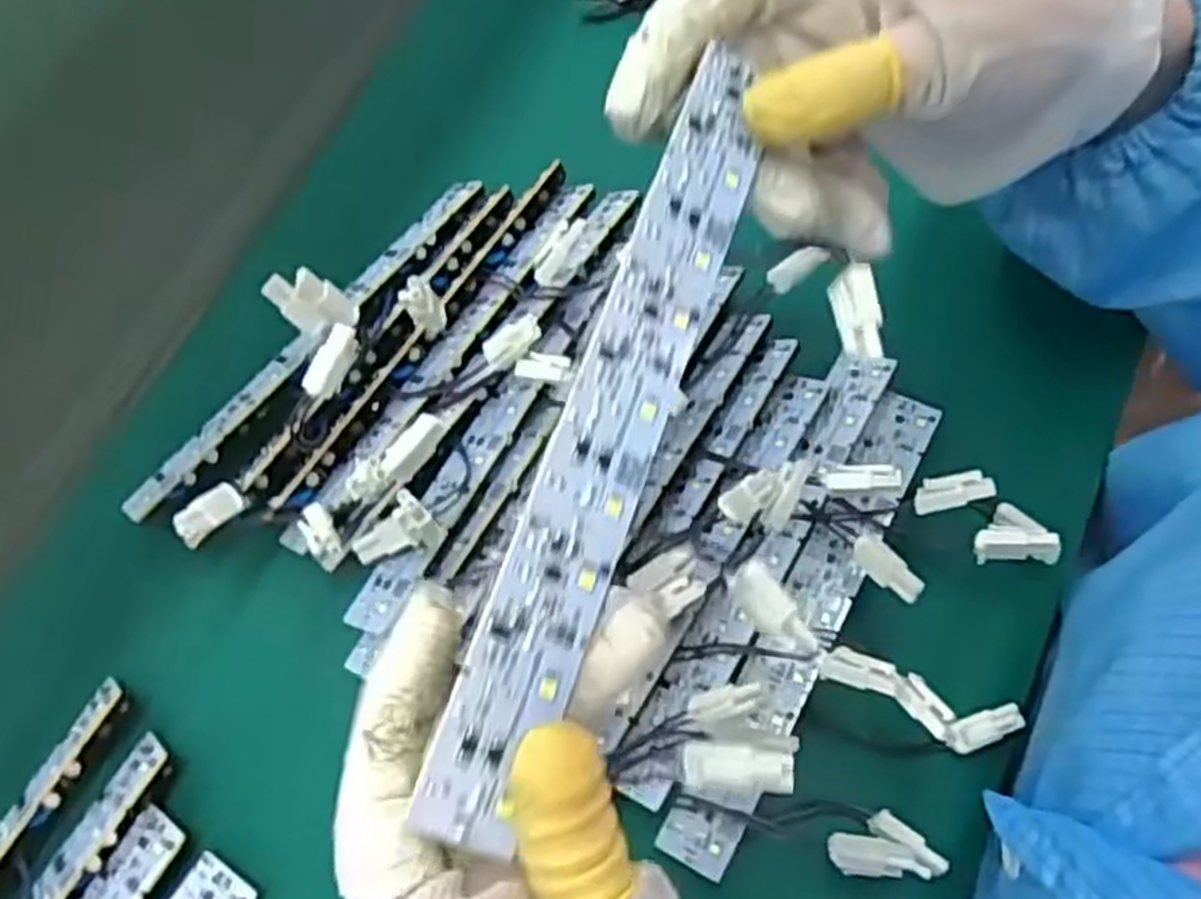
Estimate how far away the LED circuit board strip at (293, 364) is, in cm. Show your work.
Edge pixels: (131, 522), (482, 183)
Actual size ≈ 19.7 cm
Size in pixels = √((482 - 131)² + (522 - 183)²) = 488 px
Focal length ≈ 960 px
Distance from the camera = focal length × actual size / size in pixels = 960 × 19.7 / 488 = 38.8 cm
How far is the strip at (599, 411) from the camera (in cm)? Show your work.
Edge pixels: (738, 66), (455, 847)
Actual size ≈ 18.3 cm
Size in pixels = √((738 - 455)² + (847 - 66)²) = 831 px
Distance from the camera = focal length × actual size / size in pixels = 960 × 18.3 / 831 = 21.1 cm
